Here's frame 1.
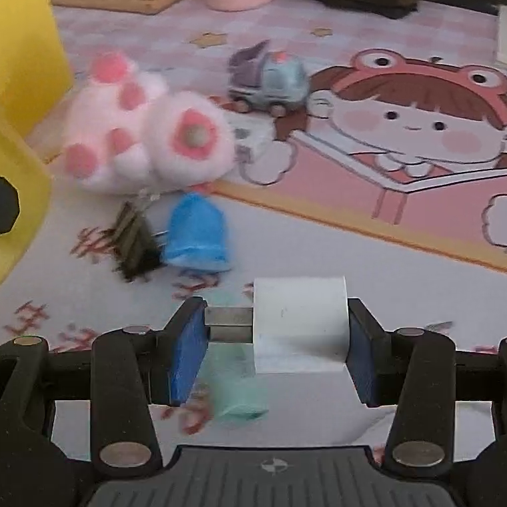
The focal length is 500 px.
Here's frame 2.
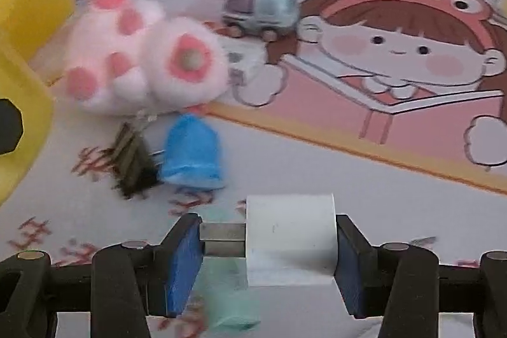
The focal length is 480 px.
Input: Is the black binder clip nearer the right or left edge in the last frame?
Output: left
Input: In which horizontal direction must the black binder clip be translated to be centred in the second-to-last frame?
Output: right
